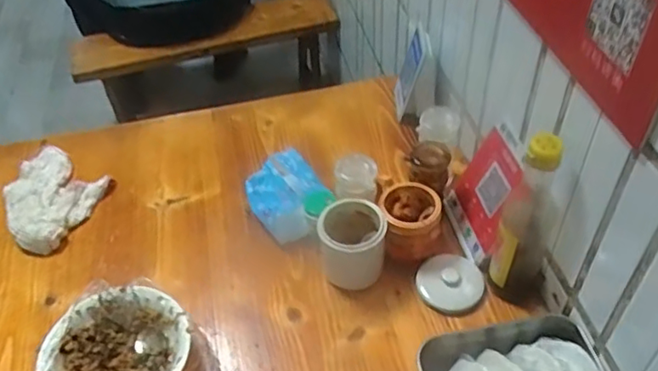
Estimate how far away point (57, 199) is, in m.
0.927
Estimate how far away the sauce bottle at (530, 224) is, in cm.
72.3
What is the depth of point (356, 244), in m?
0.758
